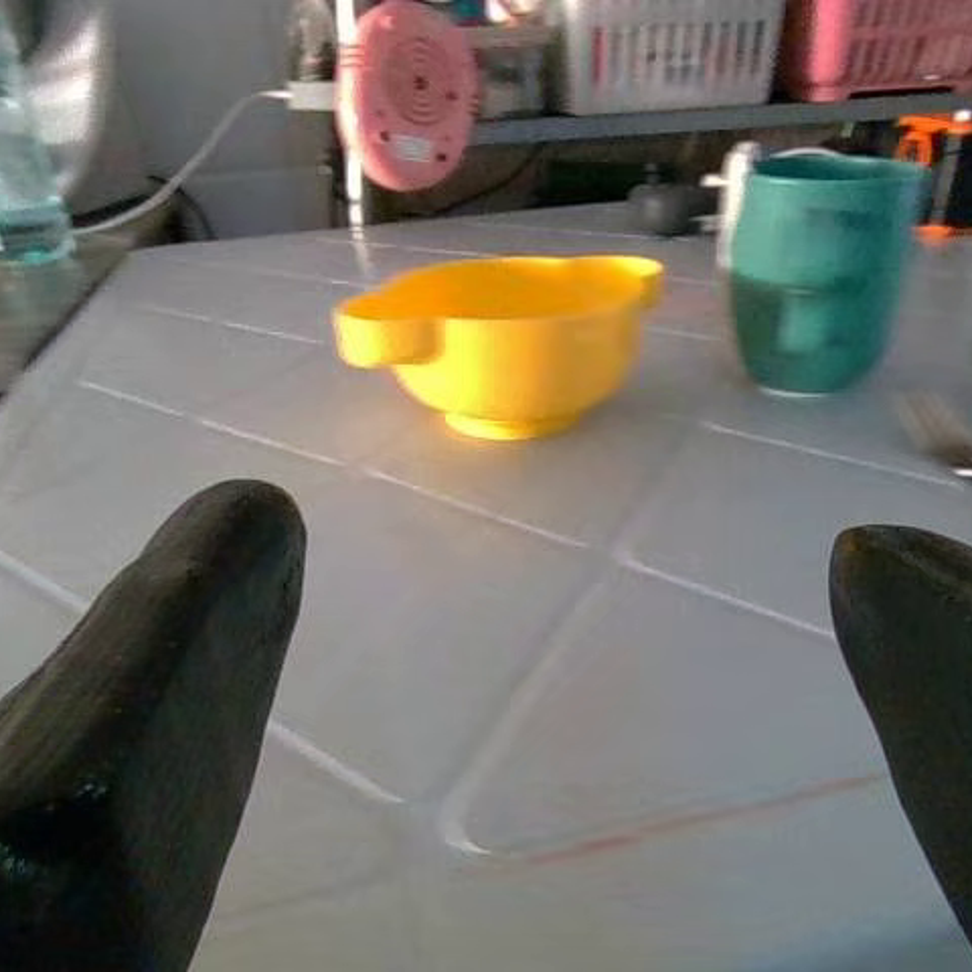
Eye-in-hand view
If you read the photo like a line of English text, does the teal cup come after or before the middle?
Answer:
After.
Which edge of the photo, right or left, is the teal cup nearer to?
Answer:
Right.
